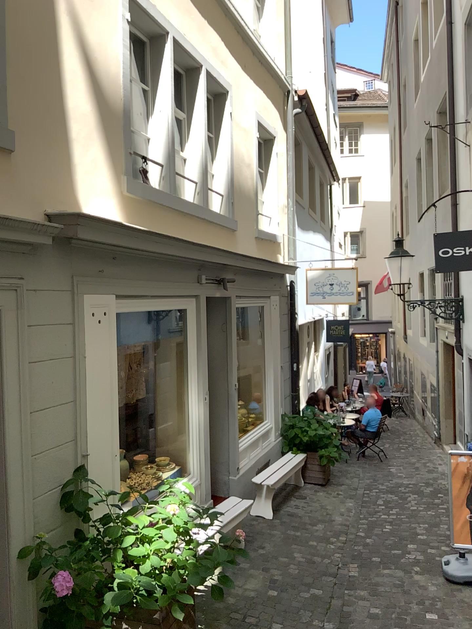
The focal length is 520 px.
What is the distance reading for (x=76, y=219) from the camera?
134 inches

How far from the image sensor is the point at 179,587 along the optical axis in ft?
10.2

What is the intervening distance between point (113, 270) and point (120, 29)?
195 cm

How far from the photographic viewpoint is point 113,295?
4.11 metres

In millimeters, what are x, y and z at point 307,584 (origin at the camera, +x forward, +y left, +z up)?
(4594, -616, -2385)

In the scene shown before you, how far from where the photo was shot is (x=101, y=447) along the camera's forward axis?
394 cm

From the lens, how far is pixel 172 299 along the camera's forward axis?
4.91 metres

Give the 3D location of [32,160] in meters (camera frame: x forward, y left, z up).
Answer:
(3.26, 1.27, 0.95)

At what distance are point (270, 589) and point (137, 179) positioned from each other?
12.1 feet

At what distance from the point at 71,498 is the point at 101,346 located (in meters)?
1.09

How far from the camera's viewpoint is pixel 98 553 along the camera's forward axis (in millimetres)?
3209

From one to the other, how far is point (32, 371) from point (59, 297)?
0.53 m

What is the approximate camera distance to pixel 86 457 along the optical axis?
3.76 metres

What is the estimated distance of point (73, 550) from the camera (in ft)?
10.6

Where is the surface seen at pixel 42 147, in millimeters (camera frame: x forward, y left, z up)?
(3332, 1240, 1050)

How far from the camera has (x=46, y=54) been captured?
3375mm

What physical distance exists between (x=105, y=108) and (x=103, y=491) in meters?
2.84
